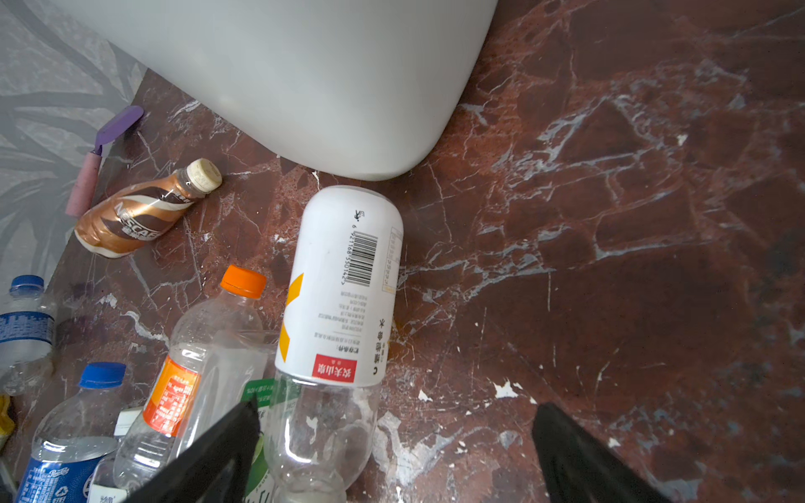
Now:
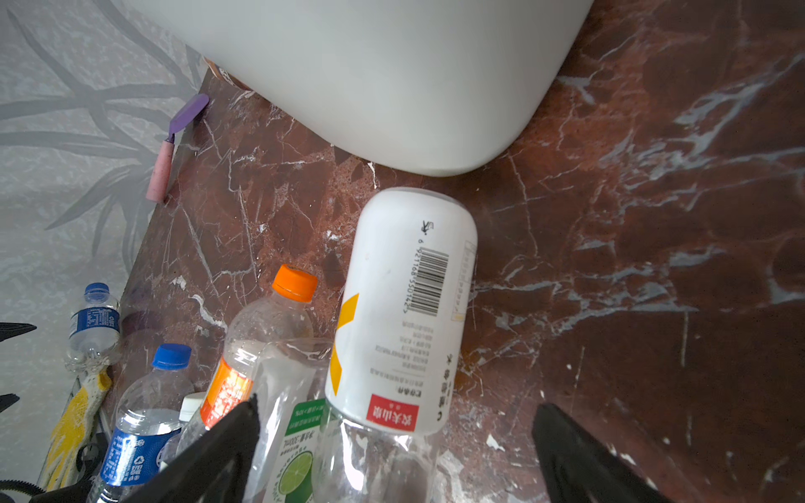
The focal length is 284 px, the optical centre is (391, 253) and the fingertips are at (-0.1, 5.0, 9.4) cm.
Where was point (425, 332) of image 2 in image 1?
[360, 299]
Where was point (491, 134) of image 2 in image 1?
[410, 144]
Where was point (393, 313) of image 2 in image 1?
[332, 285]
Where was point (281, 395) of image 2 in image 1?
[233, 376]
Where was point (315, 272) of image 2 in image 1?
[264, 273]
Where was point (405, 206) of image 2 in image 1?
[341, 199]
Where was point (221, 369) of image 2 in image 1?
[166, 369]
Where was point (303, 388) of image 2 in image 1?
[255, 374]
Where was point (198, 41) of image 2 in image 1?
[138, 46]
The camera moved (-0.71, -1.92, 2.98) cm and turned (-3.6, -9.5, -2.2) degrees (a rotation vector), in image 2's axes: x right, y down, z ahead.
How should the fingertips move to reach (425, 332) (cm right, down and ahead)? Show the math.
In image 1: (360, 299)
Lens distortion: small
With the camera's turn undone = (360, 299) rotated by (3.6, 9.5, 2.2) degrees = (406, 280)
Shift in y = 280 - 332 = -52 px
Pixels from centre = 280 - 253 = 27 px
Depth = (focal length × move down - pixels from centre × move ahead) / shift = (284 × (-1.92) - 27 × 2.98) / (-52) = (-545.28 - 80.46) / (-52) = -625.74 / (-52) = 12.0 cm
Right of the camera ≈ 1.4 cm
Down from the camera ≈ 3.1 cm
From the fingertips = (right, down, depth) - fingertips = (1.4, 3.1, 12.0) - (-0.1, 5.0, 9.4) = (1.5, -1.9, 2.6) cm
Would the fingertips close on that exact spot? no
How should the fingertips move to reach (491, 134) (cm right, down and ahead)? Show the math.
In image 1: (410, 144)
Lens distortion: small
With the camera's turn undone = (410, 144) rotated by (3.6, 9.5, 2.2) degrees = (464, 121)
Shift in x = 464 - 491 = -27 px
Pixels from centre = 464 - 391 = 73 px
Depth = (focal length × move right - pixels from centre × move ahead) / shift = (284 × (-0.71) - 73 × 2.98) / (-27) = (-201.64 - 217.54) / (-27) = -419.18 / (-27) = 15.5 cm
Right of the camera ≈ 5.5 cm
Down from the camera ≈ -6.1 cm
From the fingertips = (right, down, depth) - fingertips = (5.5, -6.1, 15.5) - (-0.1, 5.0, 9.4) = (5.6, -11.1, 6.1) cm
Would the fingertips close on that exact spot? no
